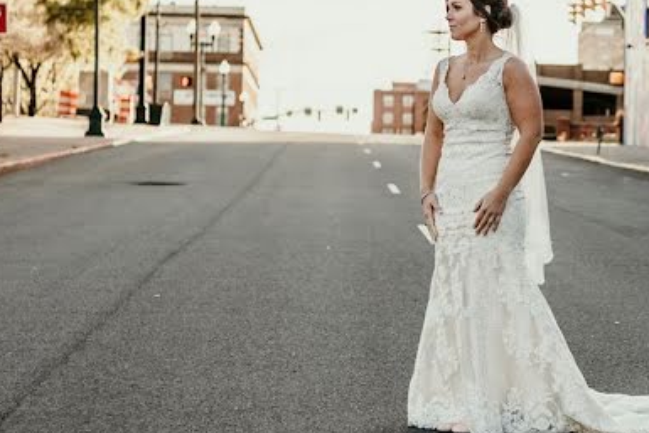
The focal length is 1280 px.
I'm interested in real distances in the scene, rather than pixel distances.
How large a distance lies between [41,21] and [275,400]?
159 ft

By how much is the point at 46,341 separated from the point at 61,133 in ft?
117

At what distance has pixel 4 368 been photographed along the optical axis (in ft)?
22.6

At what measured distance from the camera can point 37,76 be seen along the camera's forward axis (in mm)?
61282

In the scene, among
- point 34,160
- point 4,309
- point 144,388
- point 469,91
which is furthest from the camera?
point 34,160

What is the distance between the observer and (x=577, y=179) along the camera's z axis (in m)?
26.2

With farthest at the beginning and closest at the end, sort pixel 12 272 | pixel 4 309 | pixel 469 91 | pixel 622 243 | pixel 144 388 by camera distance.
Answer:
1. pixel 622 243
2. pixel 12 272
3. pixel 4 309
4. pixel 144 388
5. pixel 469 91

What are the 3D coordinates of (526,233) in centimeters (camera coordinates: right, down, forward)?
(88, 8, 555)

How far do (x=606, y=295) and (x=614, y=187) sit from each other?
567 inches

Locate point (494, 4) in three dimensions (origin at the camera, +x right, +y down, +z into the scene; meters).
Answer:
(0.73, -0.91, 5.39)

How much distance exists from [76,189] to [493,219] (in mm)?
15349

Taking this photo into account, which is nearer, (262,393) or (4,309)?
(262,393)

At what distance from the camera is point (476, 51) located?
17.8 ft

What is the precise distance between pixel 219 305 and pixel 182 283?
3.55 ft

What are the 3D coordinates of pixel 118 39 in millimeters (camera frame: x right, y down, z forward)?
(-9548, -8313, 60978)

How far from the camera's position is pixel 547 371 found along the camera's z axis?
538 centimetres

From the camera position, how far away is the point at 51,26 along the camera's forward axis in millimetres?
55453

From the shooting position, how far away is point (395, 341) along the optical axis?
769cm

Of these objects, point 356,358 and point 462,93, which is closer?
point 462,93

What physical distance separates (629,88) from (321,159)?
24.2m

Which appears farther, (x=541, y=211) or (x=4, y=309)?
(x=4, y=309)

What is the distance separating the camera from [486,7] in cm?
537

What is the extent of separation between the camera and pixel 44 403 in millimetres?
6079
